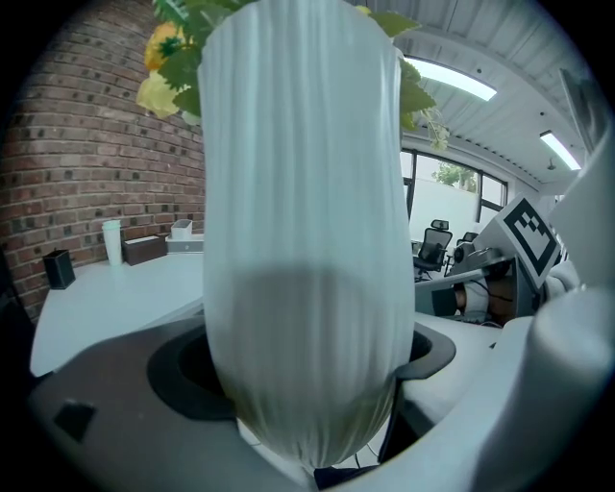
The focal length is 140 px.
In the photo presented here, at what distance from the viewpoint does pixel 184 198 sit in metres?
0.748

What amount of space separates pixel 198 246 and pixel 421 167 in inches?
146.71

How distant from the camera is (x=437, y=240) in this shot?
2051 mm

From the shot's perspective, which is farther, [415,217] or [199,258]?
[415,217]

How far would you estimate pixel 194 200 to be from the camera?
2.689ft

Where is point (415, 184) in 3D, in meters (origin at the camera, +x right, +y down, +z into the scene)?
(2.158, -1.196, 2.422)

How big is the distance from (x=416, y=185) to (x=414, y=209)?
1.590 feet

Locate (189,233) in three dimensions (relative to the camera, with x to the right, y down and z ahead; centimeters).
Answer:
(-67.2, -5.8, 68.7)

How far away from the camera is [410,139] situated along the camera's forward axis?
212.3 cm

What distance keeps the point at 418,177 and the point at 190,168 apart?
3541mm

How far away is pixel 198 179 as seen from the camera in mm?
805

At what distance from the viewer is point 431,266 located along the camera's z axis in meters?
1.977

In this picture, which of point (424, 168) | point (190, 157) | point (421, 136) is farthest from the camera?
point (424, 168)

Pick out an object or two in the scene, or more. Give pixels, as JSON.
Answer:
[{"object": "ribbed white vase", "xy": [303, 240]}]

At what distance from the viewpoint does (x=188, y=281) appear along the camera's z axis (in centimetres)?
43.5

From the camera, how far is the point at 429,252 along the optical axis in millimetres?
2186

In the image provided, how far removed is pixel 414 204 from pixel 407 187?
0.355 m
